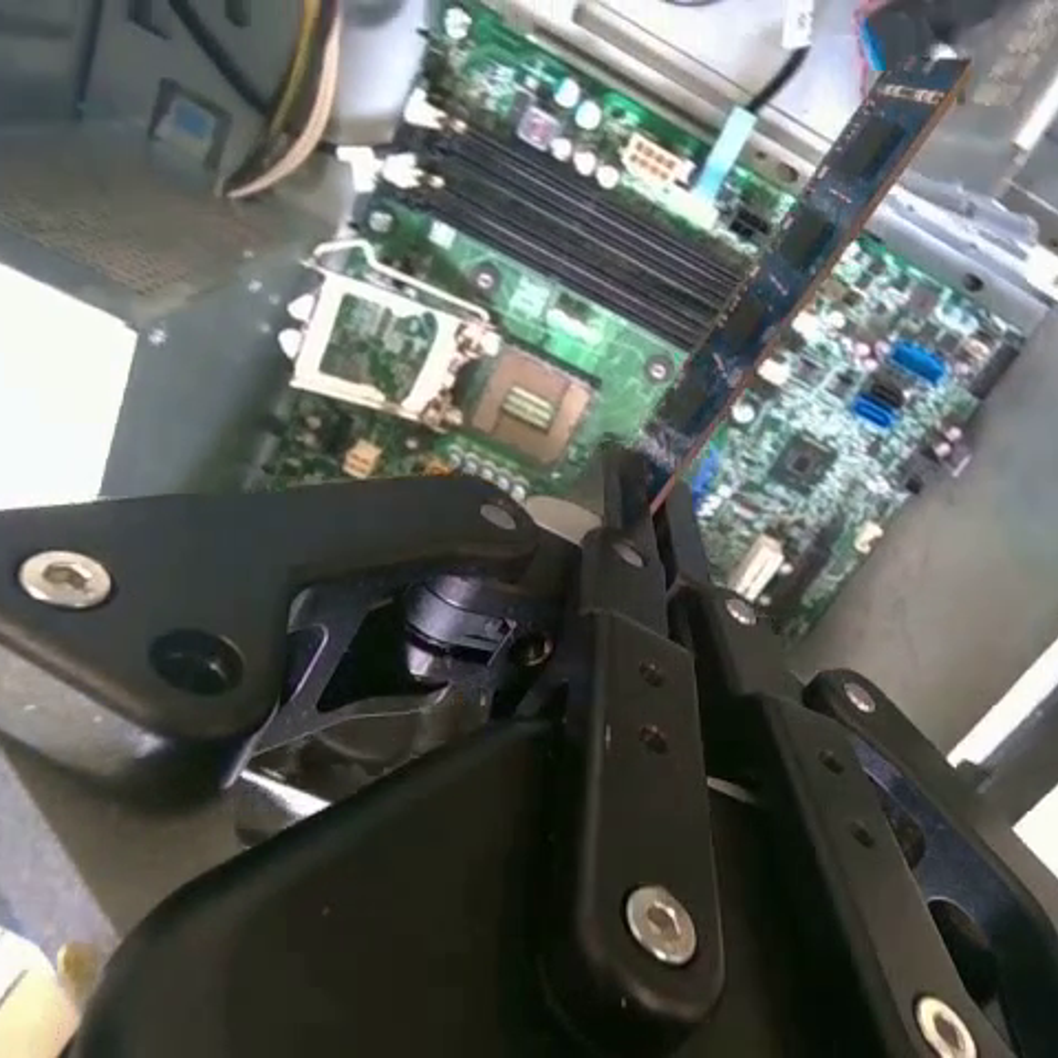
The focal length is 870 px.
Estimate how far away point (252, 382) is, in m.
0.32
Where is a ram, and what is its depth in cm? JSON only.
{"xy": [816, 245], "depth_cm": 13.9}
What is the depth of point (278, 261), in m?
0.28
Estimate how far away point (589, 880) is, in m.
0.06
